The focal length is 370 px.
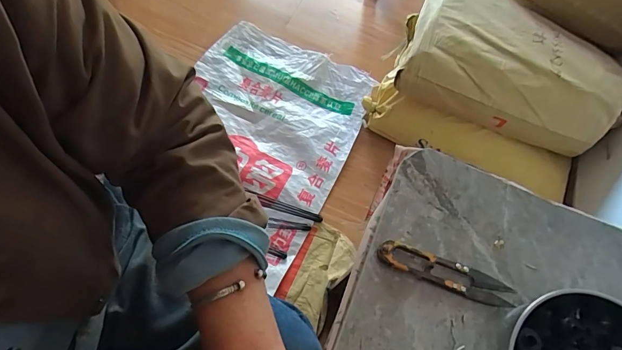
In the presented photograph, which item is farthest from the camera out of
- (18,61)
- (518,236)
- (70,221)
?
(518,236)

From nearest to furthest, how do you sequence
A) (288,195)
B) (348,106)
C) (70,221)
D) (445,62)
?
(70,221) < (445,62) < (288,195) < (348,106)

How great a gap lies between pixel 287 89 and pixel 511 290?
3.637ft

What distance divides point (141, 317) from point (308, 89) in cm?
104.6

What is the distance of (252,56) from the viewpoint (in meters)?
1.416

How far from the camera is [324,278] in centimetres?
105.3

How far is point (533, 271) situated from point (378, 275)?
0.141 meters

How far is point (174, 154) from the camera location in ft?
0.875

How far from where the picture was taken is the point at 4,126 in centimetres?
17.1

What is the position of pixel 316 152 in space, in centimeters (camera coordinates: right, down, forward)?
(1.8, -7.4, 123.6)

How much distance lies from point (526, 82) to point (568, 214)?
31.53 inches

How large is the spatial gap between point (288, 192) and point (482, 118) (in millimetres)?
614

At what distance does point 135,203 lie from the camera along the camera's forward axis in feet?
0.980

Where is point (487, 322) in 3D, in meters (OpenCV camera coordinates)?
(0.145, 0.121, 0.309)

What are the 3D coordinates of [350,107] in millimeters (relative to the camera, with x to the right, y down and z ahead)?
(140, -238, 1324)

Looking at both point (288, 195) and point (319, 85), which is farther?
point (319, 85)

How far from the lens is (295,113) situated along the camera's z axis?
1.294 meters

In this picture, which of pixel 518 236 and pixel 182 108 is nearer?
pixel 182 108

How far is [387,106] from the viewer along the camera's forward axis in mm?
1171

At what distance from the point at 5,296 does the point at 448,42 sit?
108.0 centimetres

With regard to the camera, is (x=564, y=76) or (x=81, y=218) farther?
(x=564, y=76)

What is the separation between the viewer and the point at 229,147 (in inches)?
12.26

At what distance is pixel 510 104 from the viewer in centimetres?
103.5
